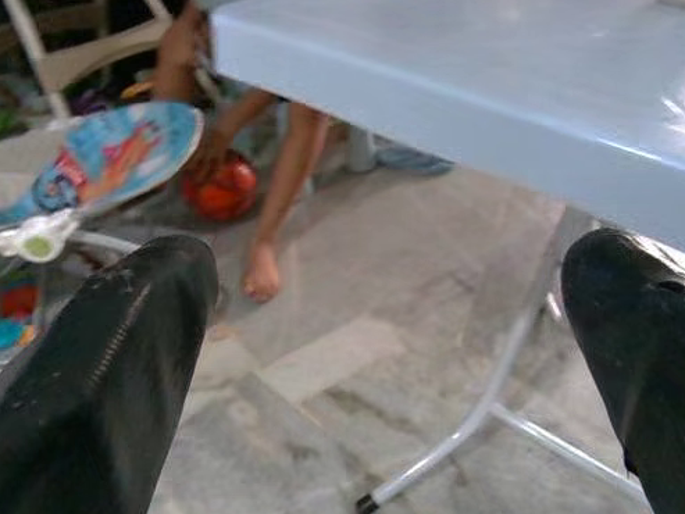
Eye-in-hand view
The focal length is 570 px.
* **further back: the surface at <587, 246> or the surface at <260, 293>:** the surface at <260, 293>
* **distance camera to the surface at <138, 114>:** 116.7 centimeters
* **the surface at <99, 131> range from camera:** 117.3 centimeters
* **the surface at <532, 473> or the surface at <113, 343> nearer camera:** the surface at <113, 343>
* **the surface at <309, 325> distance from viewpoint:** 118.3 centimeters
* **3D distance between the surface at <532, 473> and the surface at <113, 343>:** 97.4 centimeters
